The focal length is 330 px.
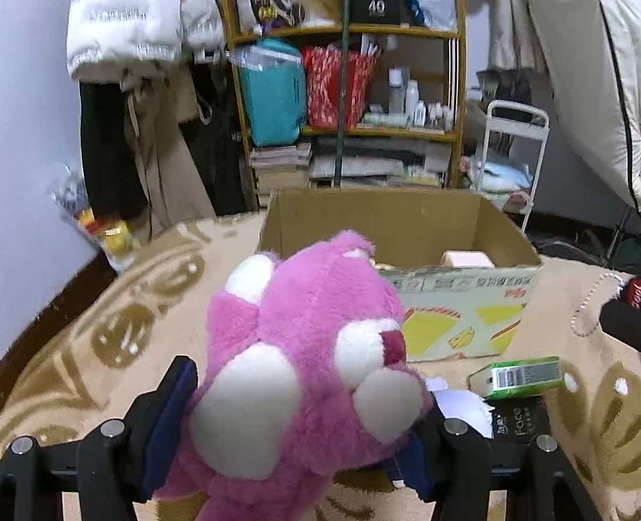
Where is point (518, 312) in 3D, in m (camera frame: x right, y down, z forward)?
(0.183, 0.045, 0.262)

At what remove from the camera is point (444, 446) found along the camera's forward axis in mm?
71

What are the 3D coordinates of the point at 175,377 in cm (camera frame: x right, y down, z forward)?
(-4.4, 3.6, 9.1)

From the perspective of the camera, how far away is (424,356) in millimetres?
293

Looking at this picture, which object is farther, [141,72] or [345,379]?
[141,72]

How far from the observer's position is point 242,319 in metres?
0.100

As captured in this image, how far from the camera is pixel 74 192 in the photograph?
824mm

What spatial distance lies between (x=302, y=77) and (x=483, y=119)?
519 mm

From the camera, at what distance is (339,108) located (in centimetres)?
85.9

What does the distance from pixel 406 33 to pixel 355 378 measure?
3.244 feet

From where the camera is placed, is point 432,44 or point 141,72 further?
point 432,44

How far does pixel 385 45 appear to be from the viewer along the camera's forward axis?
1010mm

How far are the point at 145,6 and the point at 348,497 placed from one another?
2.987 feet

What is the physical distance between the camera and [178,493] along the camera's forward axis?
83 millimetres

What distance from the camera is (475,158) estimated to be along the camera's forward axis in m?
0.887

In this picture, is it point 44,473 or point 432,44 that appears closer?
point 44,473

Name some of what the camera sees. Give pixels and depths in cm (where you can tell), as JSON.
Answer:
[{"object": "blanket", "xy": [62, 382], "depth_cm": 27.4}, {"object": "dark pouch", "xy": [517, 422], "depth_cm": 22.1}, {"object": "green packet", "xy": [522, 376], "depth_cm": 22.4}, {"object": "pink plush bear", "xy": [304, 376], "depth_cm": 8.8}, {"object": "hanging white jacket", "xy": [132, 5]}, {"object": "crowded shelf", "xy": [342, 32], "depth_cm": 77.5}]

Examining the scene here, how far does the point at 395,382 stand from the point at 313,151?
1044mm
